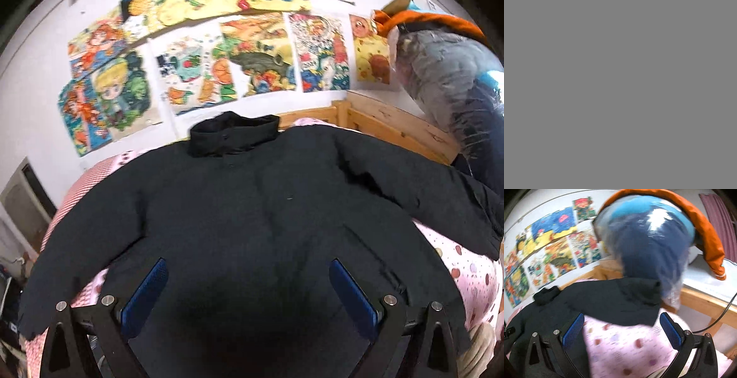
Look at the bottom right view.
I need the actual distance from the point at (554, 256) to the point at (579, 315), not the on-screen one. It's about 34.0 inches.
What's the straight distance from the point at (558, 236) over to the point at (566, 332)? About 36.9 inches.
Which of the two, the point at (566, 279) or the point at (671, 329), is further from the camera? The point at (566, 279) sits farther back.
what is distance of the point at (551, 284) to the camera That's 27.3 inches.
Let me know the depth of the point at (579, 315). Depth: 3.8 inches.
